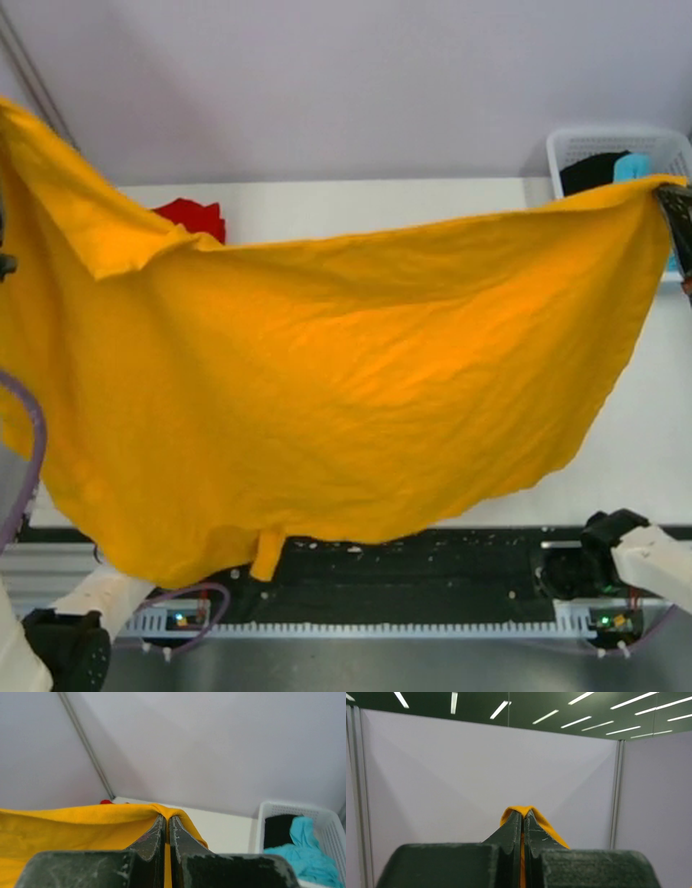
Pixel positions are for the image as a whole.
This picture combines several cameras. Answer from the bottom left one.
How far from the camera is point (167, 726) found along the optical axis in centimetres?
75.1

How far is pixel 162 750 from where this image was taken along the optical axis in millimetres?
834

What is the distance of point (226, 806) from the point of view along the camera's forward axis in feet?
2.917

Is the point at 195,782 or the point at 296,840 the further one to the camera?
the point at 195,782

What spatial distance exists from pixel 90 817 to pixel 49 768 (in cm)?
86.6

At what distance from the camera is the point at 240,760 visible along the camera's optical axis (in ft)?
2.342

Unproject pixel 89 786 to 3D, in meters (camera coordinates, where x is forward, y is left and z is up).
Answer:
(1.060, 0.510, 0.028)

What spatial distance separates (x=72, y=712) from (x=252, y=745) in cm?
87.4

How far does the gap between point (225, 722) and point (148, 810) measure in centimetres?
60.4

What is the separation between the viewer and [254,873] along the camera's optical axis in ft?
0.104

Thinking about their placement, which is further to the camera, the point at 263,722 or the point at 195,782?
the point at 195,782

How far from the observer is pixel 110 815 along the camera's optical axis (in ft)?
0.513

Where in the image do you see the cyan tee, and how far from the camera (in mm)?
[310,851], 596 mm

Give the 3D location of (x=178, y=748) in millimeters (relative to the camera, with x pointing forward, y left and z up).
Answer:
(795, -22, 192)

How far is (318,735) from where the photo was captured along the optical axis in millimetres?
556

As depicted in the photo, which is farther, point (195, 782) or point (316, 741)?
point (195, 782)

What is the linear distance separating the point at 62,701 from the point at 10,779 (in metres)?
0.431

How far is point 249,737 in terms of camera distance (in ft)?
2.117
